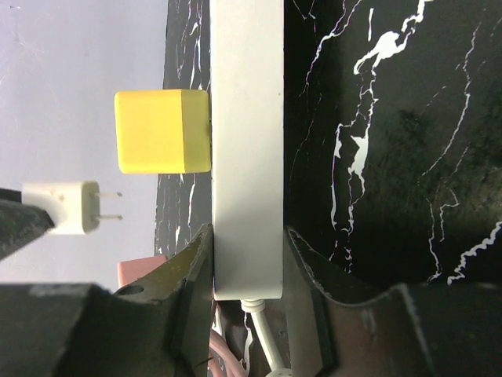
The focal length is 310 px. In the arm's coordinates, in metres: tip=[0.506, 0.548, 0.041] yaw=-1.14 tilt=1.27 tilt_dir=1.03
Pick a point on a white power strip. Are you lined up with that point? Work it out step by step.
White power strip: at (247, 118)
Where the gripper would land if lowered vertically: (290, 229)
Gap right in the picture: about 0.019 m (measured parallel to the ground, though from here the point appears left of the landing spot)
Gap up in the picture: about 0.049 m
Picture right, in the arm's axes = (cos(yaw), sin(yaw)) = (cos(-1.14), sin(-1.14)) = (0.418, -0.909)
Picture up, in the arm's axes = (-sin(yaw), cos(yaw)) = (0.909, 0.418)
Move = gap right * picture right + gap up * picture up = 0.019 * (0.418, -0.909) + 0.049 * (0.909, 0.418) = (0.052, 0.003) m
Goal = tip + move = (0.506, 0.548) + (0.052, 0.003) = (0.558, 0.551) m
Distance to move = sqrt(0.052^2 + 0.003^2) = 0.052 m
Lined up (within 0.02 m)? 0.052 >= 0.02, so no
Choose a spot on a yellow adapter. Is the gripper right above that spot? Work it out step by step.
Yellow adapter: at (161, 131)
Where the gripper would land if lowered vertically: (290, 229)
Gap right in the picture: about -0.017 m
Gap up in the picture: about 0.049 m
Picture right, in the arm's axes = (cos(yaw), sin(yaw)) = (cos(-1.14), sin(-1.14)) = (0.418, -0.909)
Picture up, in the arm's axes = (-sin(yaw), cos(yaw)) = (0.909, 0.418)
Move = gap right * picture right + gap up * picture up = -0.017 * (0.418, -0.909) + 0.049 * (0.909, 0.418) = (0.037, 0.036) m
Goal = tip + move = (0.506, 0.548) + (0.037, 0.036) = (0.543, 0.584) m
Distance to move = sqrt(0.037^2 + 0.036^2) = 0.052 m
Lined up (within 0.02 m)? 0.052 >= 0.02, so no
